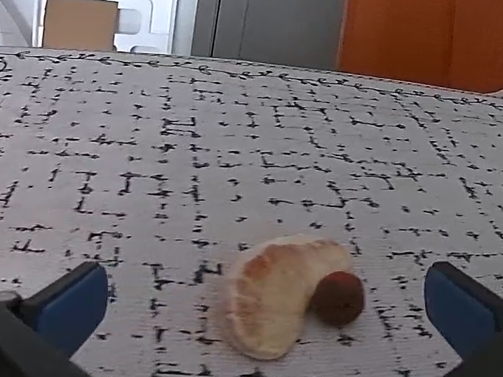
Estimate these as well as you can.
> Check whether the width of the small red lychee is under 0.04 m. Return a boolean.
True
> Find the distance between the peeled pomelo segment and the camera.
Roughly 0.229 m.
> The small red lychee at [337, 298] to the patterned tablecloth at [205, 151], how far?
Roughly 0.157 m.
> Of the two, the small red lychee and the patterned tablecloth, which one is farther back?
The patterned tablecloth.
